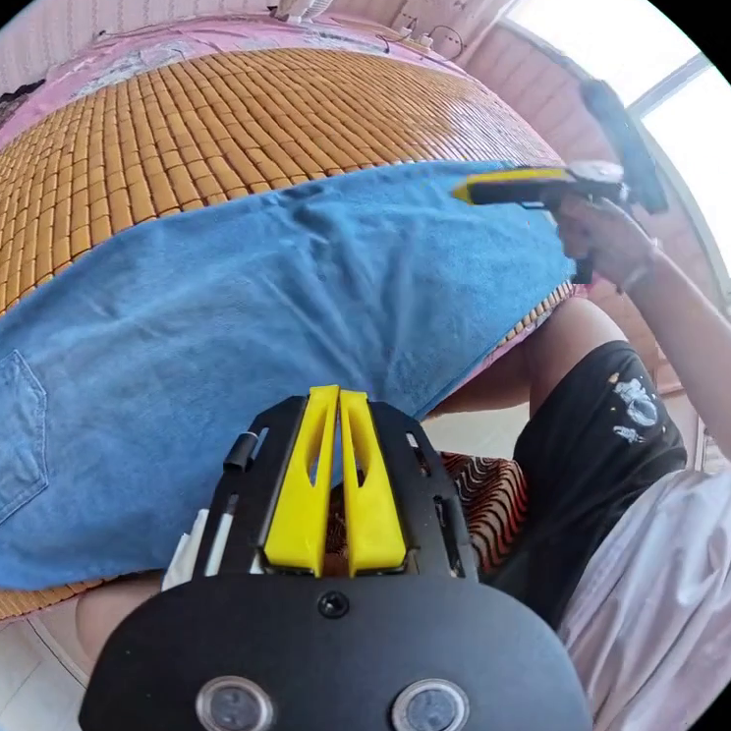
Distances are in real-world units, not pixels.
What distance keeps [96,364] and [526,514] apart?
1.429 feet

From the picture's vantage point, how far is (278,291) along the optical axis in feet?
0.673

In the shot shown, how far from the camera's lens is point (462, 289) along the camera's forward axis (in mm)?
271

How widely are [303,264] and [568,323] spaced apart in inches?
15.55

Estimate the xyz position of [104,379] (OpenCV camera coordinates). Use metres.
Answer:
(-0.179, 0.006, 0.137)

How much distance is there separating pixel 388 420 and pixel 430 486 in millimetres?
32

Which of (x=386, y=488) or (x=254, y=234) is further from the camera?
(x=254, y=234)

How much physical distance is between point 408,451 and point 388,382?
5.23 inches

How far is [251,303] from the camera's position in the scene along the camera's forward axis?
0.639ft

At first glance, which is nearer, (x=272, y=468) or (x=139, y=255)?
(x=272, y=468)

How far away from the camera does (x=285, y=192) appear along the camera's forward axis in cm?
23.7

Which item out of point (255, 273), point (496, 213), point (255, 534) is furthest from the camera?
point (496, 213)

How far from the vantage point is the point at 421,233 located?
276 mm

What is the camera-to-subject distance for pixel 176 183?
21.1cm

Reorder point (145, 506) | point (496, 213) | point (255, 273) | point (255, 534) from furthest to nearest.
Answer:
point (496, 213) → point (255, 273) → point (145, 506) → point (255, 534)

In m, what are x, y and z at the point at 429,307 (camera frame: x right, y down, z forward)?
(0.059, -0.054, 0.250)

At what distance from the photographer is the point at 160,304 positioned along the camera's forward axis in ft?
0.531

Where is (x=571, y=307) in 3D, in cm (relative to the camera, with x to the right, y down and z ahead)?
(34.1, -10.2, 38.4)

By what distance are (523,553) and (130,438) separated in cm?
32.8

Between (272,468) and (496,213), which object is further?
(496,213)

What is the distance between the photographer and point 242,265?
19.9cm

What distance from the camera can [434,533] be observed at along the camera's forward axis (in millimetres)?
62

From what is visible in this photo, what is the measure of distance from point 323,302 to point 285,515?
6.97 inches
